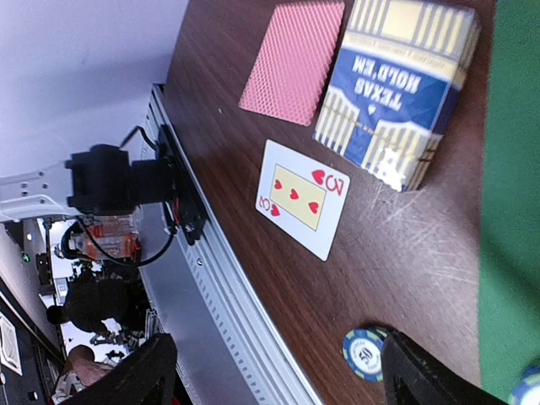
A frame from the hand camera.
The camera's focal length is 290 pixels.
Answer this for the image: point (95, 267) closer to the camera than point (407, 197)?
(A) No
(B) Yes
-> A
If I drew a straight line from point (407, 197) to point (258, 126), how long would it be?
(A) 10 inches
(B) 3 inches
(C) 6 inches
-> C
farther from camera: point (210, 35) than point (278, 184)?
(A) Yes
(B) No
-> A
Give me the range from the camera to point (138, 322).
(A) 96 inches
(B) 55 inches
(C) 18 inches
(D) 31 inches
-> A
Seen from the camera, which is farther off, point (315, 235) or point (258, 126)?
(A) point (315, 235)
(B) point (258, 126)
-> B
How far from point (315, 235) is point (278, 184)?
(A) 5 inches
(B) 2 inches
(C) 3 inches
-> B
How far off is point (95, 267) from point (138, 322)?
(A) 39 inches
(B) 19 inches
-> A
